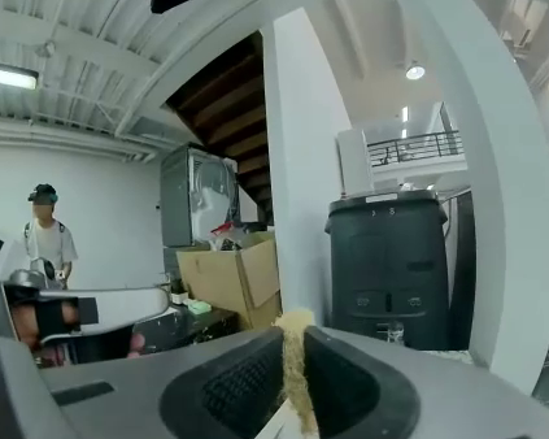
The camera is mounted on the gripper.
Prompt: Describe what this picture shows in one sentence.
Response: A gripper's dark jaws hold a tan, rough-textured piece over a grey surface in a white-walled workshop, with a cardboard box, a large dark bin and a person in a cap in the background.

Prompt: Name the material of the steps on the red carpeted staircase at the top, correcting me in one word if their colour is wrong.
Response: Brown

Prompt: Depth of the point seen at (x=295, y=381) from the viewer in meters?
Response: 0.10 meters

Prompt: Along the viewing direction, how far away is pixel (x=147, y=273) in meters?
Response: 2.75 meters

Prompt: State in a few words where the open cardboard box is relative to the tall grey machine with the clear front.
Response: Below and in front of it

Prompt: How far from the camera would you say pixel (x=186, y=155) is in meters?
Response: 1.51 meters

